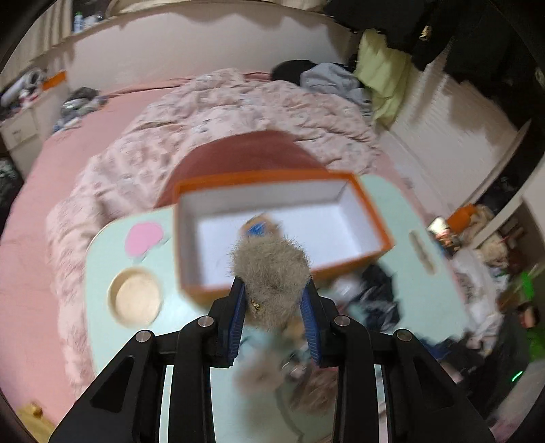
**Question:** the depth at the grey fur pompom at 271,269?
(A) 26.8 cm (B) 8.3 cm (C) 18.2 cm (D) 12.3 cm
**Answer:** D

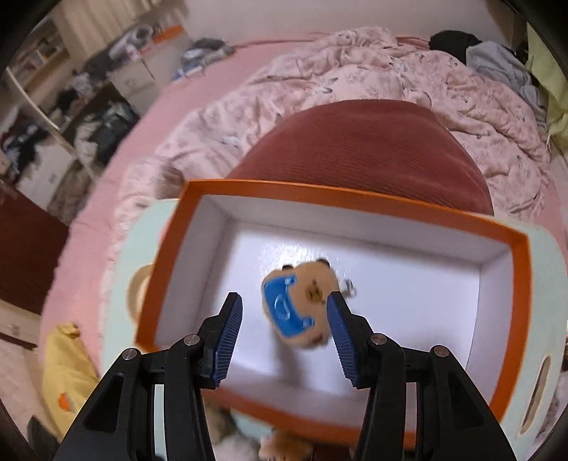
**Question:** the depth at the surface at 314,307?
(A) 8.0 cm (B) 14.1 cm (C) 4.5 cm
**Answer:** B

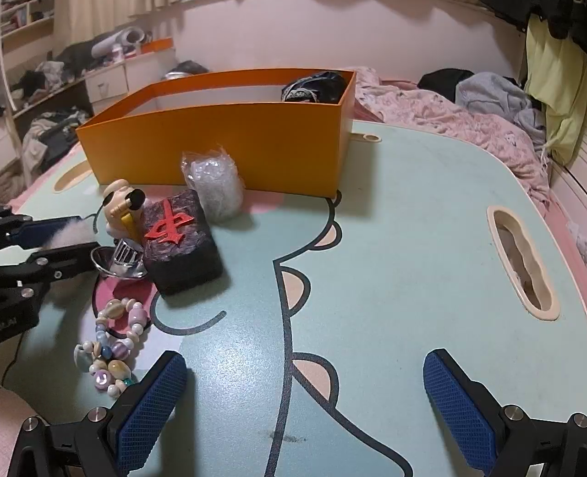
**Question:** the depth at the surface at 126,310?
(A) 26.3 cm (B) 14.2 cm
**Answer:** B

